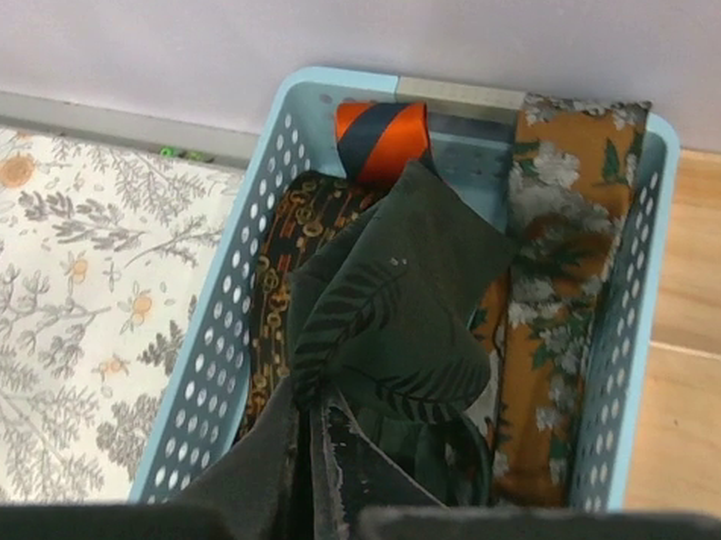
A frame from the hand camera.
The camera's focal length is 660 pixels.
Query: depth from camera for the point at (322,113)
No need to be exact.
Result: 15 in
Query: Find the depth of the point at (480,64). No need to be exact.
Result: 14 in
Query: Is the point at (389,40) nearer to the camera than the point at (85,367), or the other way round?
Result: the point at (389,40)
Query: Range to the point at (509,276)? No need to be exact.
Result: 15 in
